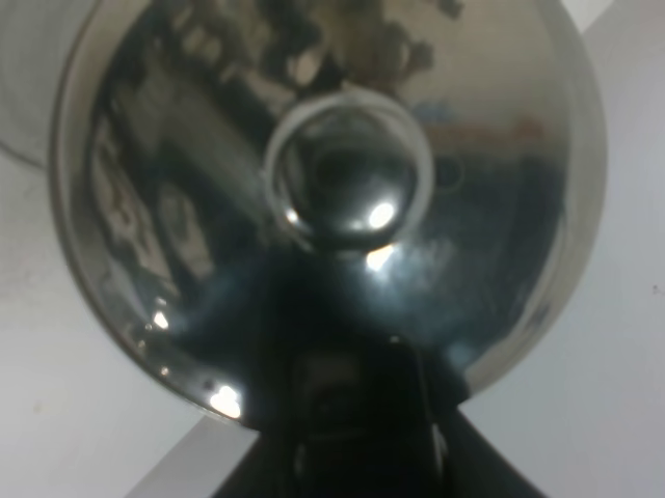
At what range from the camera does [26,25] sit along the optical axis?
0.583ft

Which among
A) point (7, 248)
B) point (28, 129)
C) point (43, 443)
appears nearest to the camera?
point (28, 129)

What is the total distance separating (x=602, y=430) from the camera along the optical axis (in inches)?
15.06

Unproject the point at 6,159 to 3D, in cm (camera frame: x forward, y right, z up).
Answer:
(21.2, -10.8, 3.0)

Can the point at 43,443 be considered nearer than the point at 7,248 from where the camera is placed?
No

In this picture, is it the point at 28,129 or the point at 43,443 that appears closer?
the point at 28,129

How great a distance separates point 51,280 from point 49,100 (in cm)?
9.6

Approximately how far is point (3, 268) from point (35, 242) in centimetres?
1.7

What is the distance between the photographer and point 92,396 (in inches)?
14.10

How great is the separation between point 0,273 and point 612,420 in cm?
33.6

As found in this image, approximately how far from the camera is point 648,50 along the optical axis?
33.9cm

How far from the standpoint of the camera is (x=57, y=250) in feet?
0.838

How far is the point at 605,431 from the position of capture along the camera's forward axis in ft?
1.255

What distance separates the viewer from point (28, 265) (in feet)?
0.835

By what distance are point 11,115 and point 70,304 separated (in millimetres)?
111

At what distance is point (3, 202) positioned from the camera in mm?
224

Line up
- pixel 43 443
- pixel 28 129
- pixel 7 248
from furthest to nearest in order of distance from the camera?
pixel 43 443 → pixel 7 248 → pixel 28 129

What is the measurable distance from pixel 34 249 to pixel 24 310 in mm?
39

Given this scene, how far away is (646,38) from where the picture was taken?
1.110ft

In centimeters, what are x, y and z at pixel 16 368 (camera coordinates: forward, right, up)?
(30.3, -15.1, -5.6)

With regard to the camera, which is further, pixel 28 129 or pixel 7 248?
pixel 7 248

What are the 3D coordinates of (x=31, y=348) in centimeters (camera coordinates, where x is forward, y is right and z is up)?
(29.6, -14.1, -4.5)

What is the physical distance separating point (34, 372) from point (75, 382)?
1.13 inches
